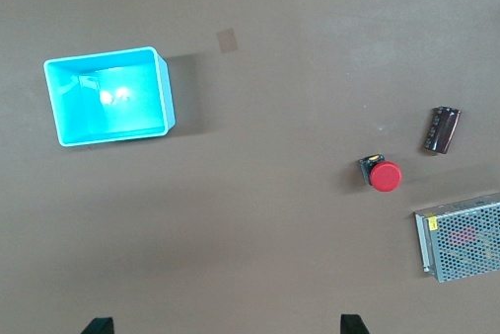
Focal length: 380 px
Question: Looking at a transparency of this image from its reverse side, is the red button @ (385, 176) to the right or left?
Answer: left

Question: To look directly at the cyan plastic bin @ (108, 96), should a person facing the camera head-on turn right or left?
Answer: right

